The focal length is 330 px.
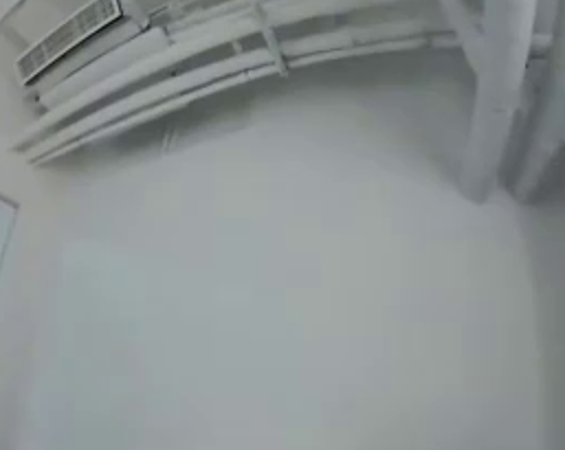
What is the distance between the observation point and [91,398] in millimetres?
1398

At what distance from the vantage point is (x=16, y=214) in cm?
212.8

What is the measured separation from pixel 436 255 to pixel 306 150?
84.4 centimetres

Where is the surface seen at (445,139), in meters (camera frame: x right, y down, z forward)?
(0.767, -0.426, 1.584)

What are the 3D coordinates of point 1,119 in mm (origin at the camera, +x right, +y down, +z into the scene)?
(-2147, -988, 2129)

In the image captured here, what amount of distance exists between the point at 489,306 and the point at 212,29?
70.09 inches

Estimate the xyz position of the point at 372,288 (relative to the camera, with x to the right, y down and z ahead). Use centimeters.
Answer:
(36.3, 24.2, 131.1)

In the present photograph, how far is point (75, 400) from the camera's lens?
1.418 m

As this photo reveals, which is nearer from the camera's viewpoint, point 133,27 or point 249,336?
point 249,336

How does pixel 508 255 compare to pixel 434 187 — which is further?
pixel 434 187

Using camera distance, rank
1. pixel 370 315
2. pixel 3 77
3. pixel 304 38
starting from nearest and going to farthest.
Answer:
pixel 370 315 < pixel 304 38 < pixel 3 77

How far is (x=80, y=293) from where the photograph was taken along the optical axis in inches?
71.04

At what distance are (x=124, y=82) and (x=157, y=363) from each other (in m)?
1.628

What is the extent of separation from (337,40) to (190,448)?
2019 mm

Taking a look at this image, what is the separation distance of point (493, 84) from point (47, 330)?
2529mm

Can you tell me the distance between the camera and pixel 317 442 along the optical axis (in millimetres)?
1048

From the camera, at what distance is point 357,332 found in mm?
1233

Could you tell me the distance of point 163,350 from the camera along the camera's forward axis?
1426 millimetres

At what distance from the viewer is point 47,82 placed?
6.273 feet

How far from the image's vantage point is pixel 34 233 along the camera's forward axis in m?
2.212

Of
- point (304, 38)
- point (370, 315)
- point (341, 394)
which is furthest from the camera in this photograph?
point (304, 38)

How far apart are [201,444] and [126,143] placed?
7.297 feet

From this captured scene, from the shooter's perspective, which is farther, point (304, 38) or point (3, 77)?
point (3, 77)
